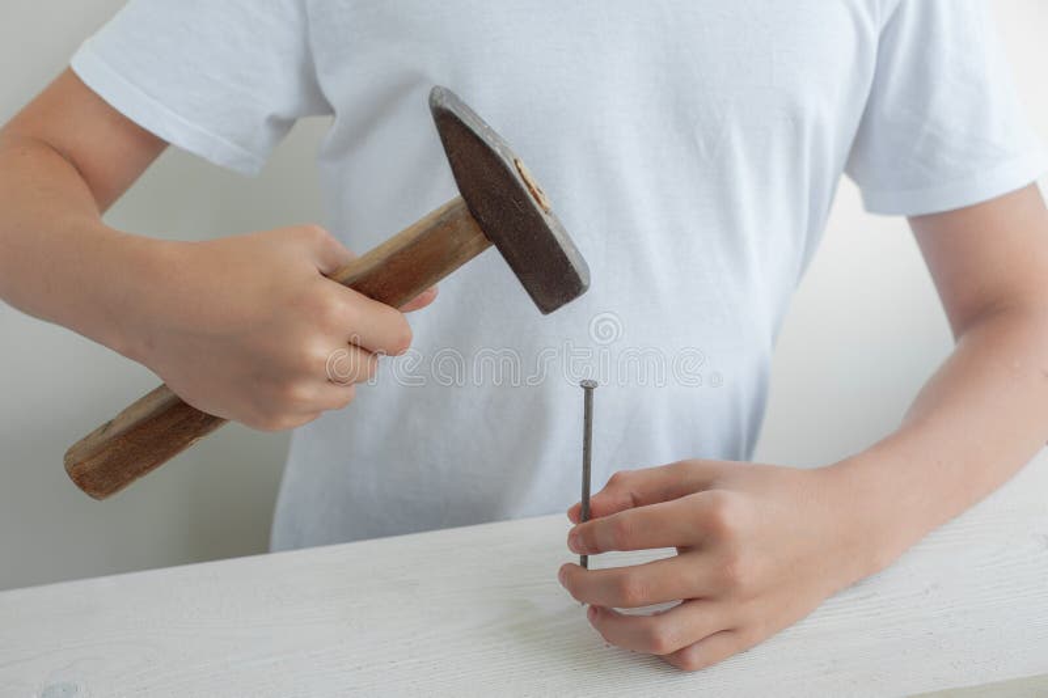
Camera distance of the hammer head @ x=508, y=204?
0.596 m or so.
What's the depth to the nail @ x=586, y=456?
Somewhere near 0.654 m.
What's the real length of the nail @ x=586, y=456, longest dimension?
I'd say 0.088 m.
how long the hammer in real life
Roughly 0.248 m.
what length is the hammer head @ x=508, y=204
Around 0.110 m long.
